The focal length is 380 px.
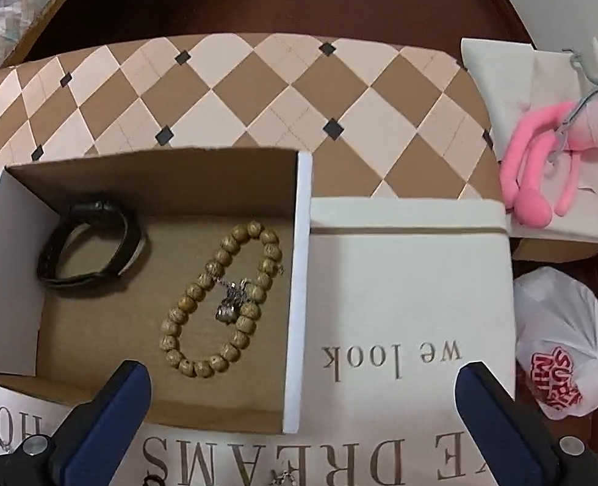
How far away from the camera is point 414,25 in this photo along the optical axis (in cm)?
93.7

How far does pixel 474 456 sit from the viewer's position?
0.585ft

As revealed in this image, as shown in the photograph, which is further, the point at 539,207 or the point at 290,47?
the point at 539,207

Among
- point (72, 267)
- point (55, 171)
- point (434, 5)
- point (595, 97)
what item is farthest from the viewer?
point (434, 5)

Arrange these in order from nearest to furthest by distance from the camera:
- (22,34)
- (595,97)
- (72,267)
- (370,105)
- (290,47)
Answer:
(72,267) → (370,105) → (290,47) → (22,34) → (595,97)

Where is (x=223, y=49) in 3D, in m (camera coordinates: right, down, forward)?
(-0.064, -0.163, 0.283)

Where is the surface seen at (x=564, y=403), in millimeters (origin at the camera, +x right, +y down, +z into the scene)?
(409, 242, 432)

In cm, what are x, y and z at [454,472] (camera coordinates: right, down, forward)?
(9.1, 13.3, 17.6)

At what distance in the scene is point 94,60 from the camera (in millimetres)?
287

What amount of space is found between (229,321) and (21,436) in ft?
0.579

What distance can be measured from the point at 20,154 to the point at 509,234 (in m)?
0.621

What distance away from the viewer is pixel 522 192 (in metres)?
0.464

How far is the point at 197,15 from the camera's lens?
3.104 ft

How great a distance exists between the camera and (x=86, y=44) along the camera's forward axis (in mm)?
923

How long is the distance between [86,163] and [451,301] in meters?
0.220

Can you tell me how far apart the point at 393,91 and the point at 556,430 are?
712 mm

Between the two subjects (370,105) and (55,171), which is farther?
(370,105)

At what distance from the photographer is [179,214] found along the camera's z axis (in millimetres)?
226

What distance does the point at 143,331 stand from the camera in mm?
204

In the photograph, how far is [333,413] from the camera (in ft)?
0.626

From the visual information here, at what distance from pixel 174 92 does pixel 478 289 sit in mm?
260

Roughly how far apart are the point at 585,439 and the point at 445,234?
2.369ft

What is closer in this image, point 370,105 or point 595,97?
point 370,105
